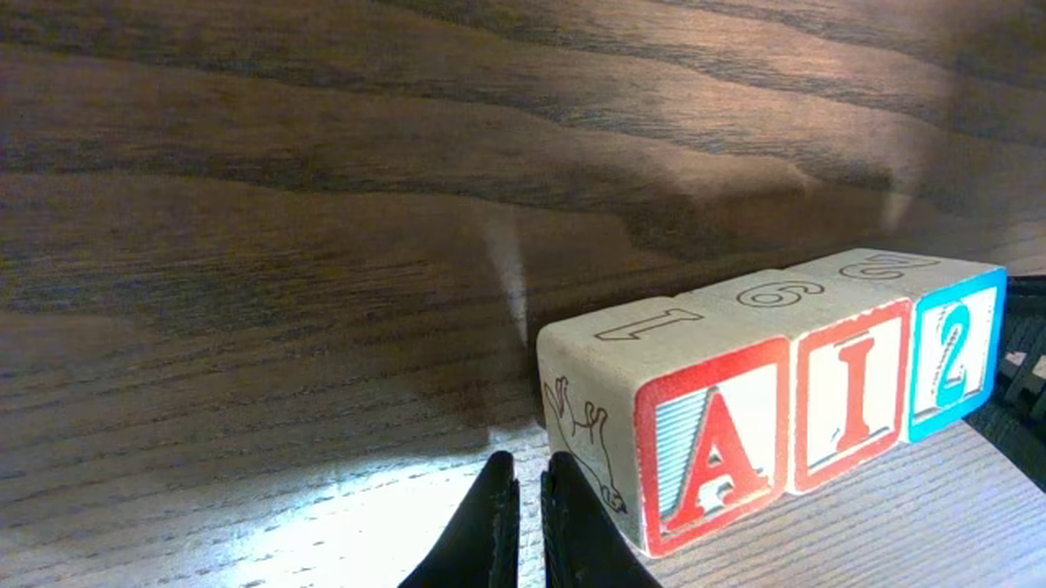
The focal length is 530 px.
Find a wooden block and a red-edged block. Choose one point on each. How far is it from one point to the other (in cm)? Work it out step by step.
Wooden block: pixel (662, 381), depth ≈ 7.4 cm
Red-edged block: pixel (731, 484), depth ≈ 8.2 cm
Gap across the image ≈ 2.2 cm
Depth gap = 8.2 - 7.4 = 0.8 cm
Distance = sqrt(gap across the image^2 + depth gap^2) = sqrt(2.2^2 + 0.8^2) = 2.3 cm
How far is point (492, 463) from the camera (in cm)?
8.8
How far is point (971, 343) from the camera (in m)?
0.103
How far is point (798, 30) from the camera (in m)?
0.106
